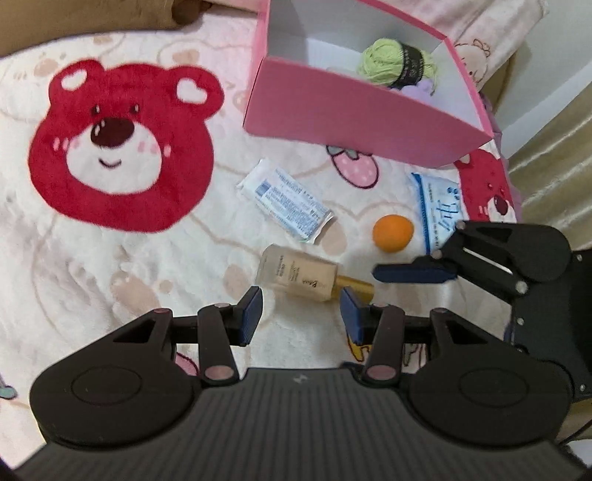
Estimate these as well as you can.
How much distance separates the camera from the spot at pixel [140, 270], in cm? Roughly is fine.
20 cm

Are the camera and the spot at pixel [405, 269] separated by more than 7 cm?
yes

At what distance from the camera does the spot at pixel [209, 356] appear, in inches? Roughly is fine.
3 in

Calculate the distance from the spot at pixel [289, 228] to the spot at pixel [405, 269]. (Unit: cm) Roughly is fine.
11 cm

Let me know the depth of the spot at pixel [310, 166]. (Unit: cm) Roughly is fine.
29 cm

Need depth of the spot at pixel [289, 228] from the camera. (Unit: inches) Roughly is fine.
10 in

